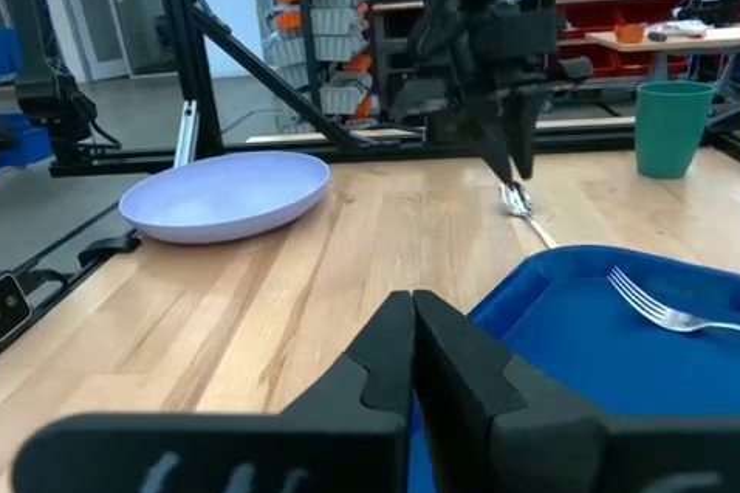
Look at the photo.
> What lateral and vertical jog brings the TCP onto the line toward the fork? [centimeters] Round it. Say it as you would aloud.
twenty centimetres right, then twelve centimetres down
